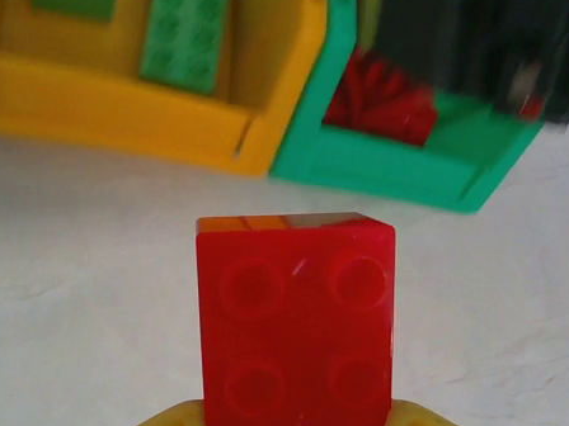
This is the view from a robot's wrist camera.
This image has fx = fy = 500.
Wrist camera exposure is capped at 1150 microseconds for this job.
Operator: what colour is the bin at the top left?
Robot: yellow-orange
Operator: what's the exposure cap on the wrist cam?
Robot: 1150 microseconds
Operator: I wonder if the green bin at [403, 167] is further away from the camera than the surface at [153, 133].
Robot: yes
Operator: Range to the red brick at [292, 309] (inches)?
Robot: about 3.1 inches
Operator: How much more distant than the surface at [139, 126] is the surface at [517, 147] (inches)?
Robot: about 2.2 inches
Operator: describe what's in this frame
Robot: A red studded brick is up close in front of the camera over a pale surface, with a yellow-orange bin and a green bin behind it and a blurry black object at the top right.
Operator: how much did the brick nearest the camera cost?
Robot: can't tell from the photo
